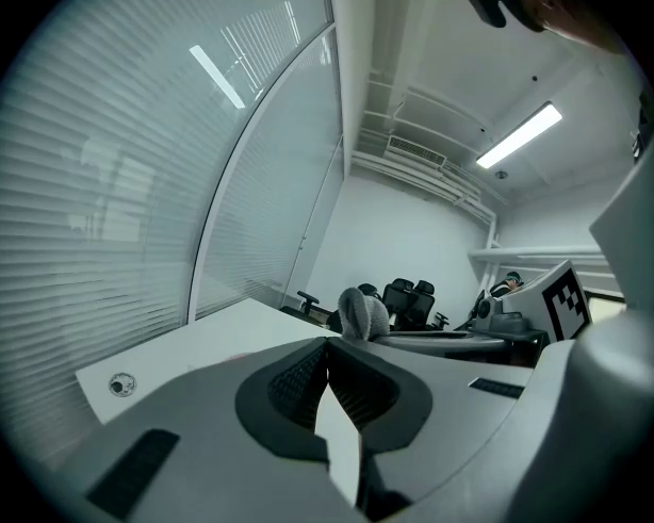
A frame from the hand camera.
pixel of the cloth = (362,312)
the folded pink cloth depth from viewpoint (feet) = no folded pink cloth in this image
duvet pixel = duvet not found
